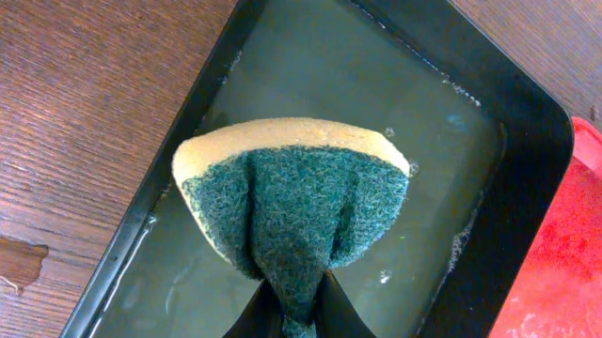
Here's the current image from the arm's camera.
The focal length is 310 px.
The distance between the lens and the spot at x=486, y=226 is 0.188 metres.
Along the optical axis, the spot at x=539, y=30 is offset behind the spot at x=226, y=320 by 0.054 metres.
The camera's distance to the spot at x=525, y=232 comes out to 0.169 metres.
